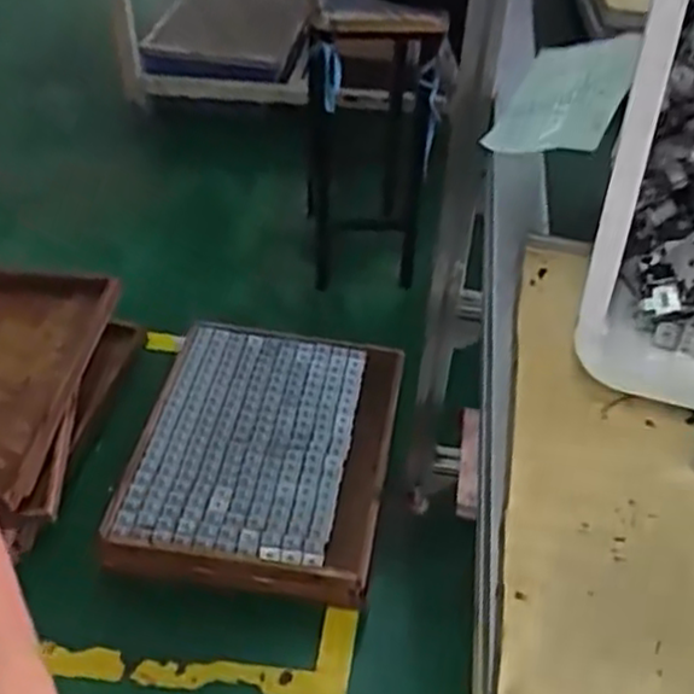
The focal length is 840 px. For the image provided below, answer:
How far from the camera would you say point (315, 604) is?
1.201 metres

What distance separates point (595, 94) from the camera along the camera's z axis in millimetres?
519

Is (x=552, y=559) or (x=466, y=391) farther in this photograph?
(x=466, y=391)

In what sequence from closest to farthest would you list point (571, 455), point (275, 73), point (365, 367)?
1. point (571, 455)
2. point (365, 367)
3. point (275, 73)

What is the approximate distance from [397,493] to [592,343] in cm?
89.9

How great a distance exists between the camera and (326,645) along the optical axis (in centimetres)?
117.7

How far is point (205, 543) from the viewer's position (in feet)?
3.888

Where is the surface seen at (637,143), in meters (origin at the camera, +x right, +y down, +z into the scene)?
(0.169, -0.118, 0.491)

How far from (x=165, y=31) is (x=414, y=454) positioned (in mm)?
1670

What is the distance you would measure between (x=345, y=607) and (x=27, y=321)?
69.6 cm

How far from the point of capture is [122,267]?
1.983 metres

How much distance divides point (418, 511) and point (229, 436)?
0.332 meters

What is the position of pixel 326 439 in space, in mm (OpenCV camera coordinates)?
(-33, 148, 1330)

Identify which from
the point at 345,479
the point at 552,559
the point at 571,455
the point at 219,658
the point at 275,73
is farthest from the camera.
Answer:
the point at 275,73

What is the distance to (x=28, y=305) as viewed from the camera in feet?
4.588

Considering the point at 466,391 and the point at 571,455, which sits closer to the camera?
the point at 571,455

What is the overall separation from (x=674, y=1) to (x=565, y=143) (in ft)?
0.314

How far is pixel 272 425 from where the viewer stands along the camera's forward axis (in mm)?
1352

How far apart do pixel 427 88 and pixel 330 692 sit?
1024mm

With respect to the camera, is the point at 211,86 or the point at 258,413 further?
the point at 211,86

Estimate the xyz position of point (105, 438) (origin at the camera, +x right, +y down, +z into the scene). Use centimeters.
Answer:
(-41.3, 15.8, 143.4)

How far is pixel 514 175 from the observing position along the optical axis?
70.7 cm

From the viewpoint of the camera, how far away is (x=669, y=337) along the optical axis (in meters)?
0.550
